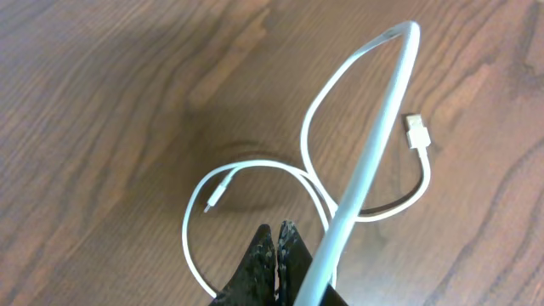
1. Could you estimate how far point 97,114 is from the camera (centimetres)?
Approximately 23.7 cm.
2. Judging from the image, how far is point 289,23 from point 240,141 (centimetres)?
Approximately 12.7 cm.
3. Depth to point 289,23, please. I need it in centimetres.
Approximately 26.2 cm.
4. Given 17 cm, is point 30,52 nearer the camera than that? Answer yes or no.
No.
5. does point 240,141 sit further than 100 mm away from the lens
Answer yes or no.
Yes.
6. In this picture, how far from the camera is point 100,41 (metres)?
Approximately 0.260 m.
